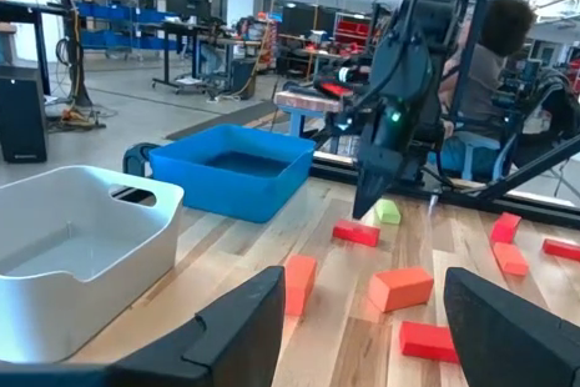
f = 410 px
Which direction should a lid resting on the orange block at (401,287) be shifted in the image to cover the orange cube at (509,256) instead, right or left? right
In standard image pixel coordinates, would the check x(the orange block at (401,287)) < x(the orange cube at (509,256)) pass? yes
